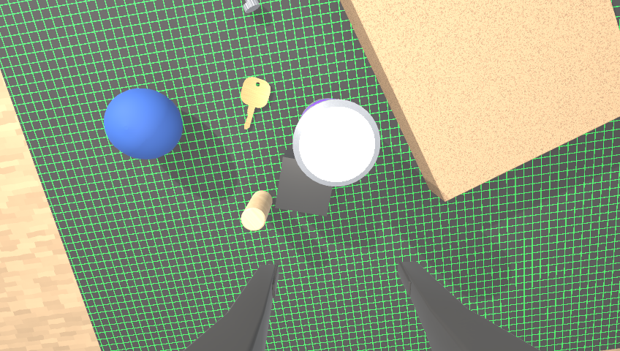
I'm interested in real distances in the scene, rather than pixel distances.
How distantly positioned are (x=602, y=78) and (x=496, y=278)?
0.717 ft

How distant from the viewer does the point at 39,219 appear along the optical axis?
1.033 m

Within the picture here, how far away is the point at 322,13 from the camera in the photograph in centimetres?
30.1

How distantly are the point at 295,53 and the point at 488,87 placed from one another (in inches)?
6.76

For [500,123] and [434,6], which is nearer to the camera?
[434,6]

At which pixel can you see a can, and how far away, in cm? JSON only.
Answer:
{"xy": [335, 142], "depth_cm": 19.4}

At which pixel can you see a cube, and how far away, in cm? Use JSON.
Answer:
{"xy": [300, 189], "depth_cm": 29.1}

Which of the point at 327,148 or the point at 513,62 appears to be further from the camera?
the point at 513,62

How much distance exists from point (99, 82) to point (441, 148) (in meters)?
0.325

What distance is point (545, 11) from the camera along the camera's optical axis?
26.1 cm

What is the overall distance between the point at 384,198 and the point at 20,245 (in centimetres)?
124.8

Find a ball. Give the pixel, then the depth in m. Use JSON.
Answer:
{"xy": [143, 123], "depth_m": 0.266}

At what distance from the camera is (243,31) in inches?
12.00

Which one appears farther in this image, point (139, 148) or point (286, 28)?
point (286, 28)

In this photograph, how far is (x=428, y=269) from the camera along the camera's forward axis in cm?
36.1

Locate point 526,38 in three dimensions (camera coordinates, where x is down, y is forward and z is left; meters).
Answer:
(-0.111, 0.266, -0.175)

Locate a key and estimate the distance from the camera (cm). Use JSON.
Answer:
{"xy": [254, 96], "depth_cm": 31.5}

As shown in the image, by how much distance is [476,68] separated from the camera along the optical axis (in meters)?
0.271

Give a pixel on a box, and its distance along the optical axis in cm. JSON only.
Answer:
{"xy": [490, 79], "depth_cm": 27.3}

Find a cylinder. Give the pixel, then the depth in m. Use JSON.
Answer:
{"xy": [256, 210], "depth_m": 0.287}

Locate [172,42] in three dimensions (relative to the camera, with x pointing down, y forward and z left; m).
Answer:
(-0.124, 0.307, 0.129)

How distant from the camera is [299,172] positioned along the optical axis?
0.288 m

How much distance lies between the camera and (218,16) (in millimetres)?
302
